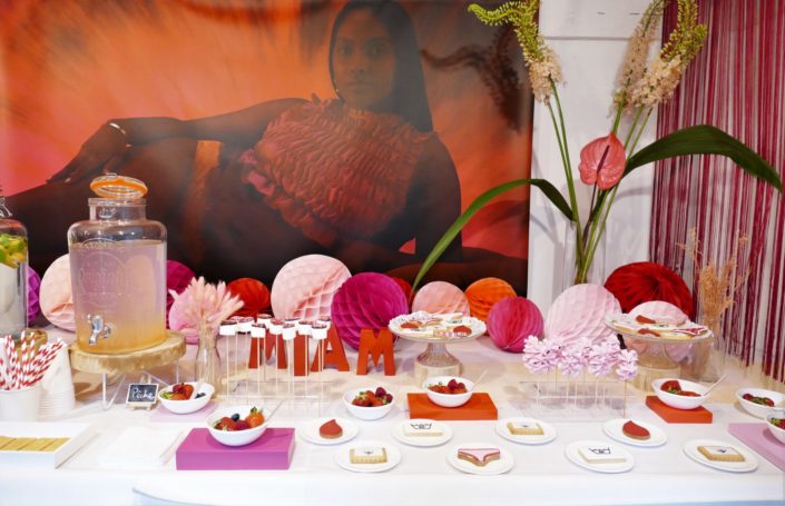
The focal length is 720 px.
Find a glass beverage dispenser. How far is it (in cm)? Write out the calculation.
Pixel: (117, 269)
Edges: (113, 174), (119, 351)
Span in pixels = √((119 - 113)² + (351 - 174)²) = 177 px
True span ≈ 39.5 cm
Depth = focal length · true span / span in pixels = 720 · 39.5 / 177 = 160.7 cm
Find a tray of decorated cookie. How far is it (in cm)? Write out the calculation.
Pixel: (657, 327)
Edges: (605, 321), (710, 334)
Span in pixels = √((710 - 605)² + (334 - 321)²) = 106 px
True span ≈ 25.0 cm
Depth = focal length · true span / span in pixels = 720 · 25.0 / 106 = 169.8 cm
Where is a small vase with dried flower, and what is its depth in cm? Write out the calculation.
Pixel: (714, 306)
Edges: (707, 380), (739, 237)
Span in pixels = √((739 - 707)² + (380 - 237)²) = 147 px
True span ≈ 35.1 cm
Depth = focal length · true span / span in pixels = 720 · 35.1 / 147 = 171.9 cm
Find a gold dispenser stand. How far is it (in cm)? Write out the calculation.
Pixel: (129, 361)
Edges: (71, 366), (184, 351)
Span in pixels = √((184 - 71)² + (366 - 351)²) = 114 px
True span ≈ 24.2 cm
Depth = focal length · true span / span in pixels = 720 · 24.2 / 114 = 152.8 cm
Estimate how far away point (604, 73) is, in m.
2.082
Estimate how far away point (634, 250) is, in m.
2.152
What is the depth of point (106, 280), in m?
1.564
